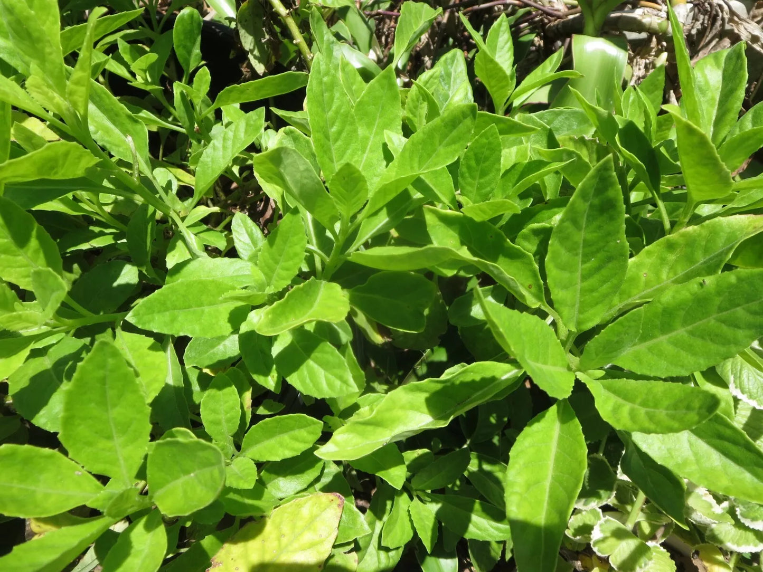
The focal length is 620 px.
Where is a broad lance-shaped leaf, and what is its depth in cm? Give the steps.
Position in the image: (420, 409)
Endpoints: (316, 453), (516, 368)
Size in the image = sqrt((516 - 316)**2 + (453 - 368)**2) = 217 px
True size ~ 11.3 cm
Depth = focal length * true size / size in the image = 620 * 11.3 / 217 = 32.3 cm
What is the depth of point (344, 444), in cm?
31.5
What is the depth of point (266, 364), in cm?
36.4
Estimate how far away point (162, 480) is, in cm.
30.4
